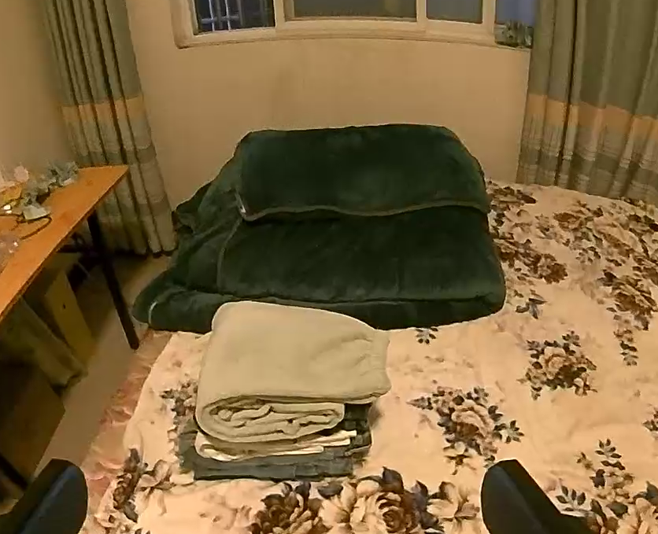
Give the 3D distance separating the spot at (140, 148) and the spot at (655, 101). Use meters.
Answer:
around 2.426 m
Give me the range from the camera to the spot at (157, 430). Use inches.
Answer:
around 37.5 in
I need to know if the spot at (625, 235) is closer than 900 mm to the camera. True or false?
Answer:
false
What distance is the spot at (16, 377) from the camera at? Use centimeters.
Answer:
around 143.9 cm
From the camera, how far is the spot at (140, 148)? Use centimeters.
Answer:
around 214.9 cm
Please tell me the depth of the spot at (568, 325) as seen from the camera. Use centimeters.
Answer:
around 120.4 cm
